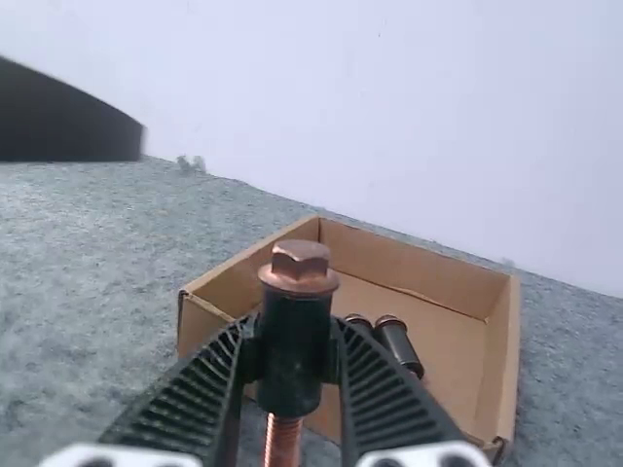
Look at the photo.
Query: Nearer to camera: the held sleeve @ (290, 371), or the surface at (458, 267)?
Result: The held sleeve @ (290, 371).
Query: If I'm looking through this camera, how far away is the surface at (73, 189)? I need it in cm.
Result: Approximately 50.5 cm.
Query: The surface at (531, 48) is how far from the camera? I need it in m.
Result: Approximately 0.452 m.
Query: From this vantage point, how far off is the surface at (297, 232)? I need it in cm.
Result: Approximately 37.4 cm.
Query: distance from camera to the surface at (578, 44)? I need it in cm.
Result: Approximately 43.4 cm.
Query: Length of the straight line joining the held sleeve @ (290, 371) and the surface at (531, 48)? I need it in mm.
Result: Approximately 463 mm.
